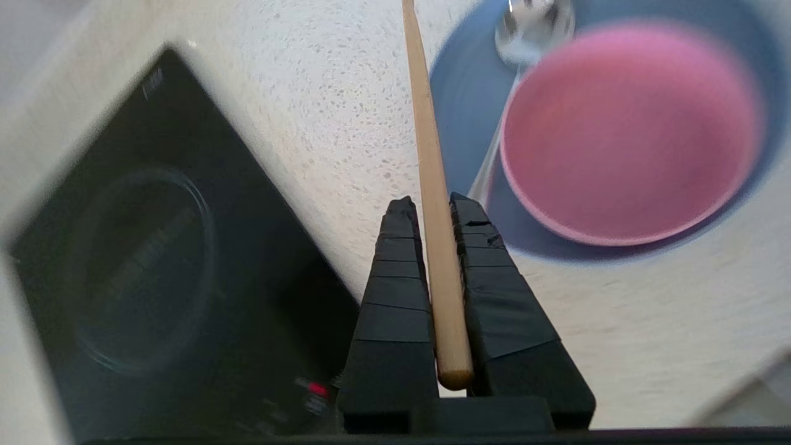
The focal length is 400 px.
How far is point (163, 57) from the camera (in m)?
0.424
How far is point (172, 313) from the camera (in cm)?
35.4
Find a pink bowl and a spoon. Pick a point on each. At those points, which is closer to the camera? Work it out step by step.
Pink bowl: at (663, 96), depth: about 20.2 cm
Spoon: at (534, 28), depth: about 26.0 cm
Depths: 20.2 < 26.0
Answer: pink bowl
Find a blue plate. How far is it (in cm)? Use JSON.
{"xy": [471, 76], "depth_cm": 28.0}
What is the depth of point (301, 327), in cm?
30.2
